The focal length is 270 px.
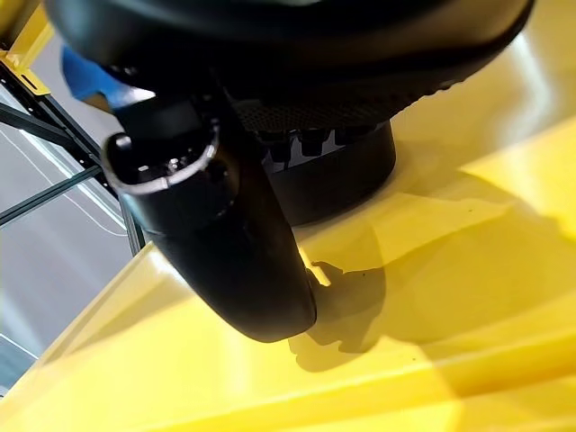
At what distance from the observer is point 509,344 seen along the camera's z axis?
0.217 feet

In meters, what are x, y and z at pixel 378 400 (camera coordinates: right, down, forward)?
(0.026, 0.051, 0.078)

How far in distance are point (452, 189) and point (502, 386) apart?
7.8cm

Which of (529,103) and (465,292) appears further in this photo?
(529,103)

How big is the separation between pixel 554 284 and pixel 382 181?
0.293 ft

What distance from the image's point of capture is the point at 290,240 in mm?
71

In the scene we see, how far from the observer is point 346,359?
0.291 ft

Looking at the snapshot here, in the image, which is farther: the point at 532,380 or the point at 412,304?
the point at 412,304

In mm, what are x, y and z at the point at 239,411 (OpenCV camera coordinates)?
(-18, 69, 99)

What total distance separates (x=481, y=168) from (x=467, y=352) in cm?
8.3

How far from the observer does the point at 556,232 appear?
79 mm

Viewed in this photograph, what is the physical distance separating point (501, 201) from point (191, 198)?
109 mm

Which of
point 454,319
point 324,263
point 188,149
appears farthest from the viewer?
point 324,263

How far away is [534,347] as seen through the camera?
0.207 ft

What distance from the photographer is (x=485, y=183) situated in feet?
0.361

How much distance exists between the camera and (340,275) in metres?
0.113

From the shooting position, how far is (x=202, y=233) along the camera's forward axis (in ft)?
0.170

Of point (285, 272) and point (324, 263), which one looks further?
point (324, 263)

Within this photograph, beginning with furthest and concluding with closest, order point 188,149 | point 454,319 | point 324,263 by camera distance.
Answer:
point 324,263 > point 454,319 > point 188,149

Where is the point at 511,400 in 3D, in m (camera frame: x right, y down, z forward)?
(0.052, 0.041, 0.062)

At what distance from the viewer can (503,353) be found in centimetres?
6.6

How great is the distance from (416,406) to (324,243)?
0.078 metres

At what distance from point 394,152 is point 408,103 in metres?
0.100
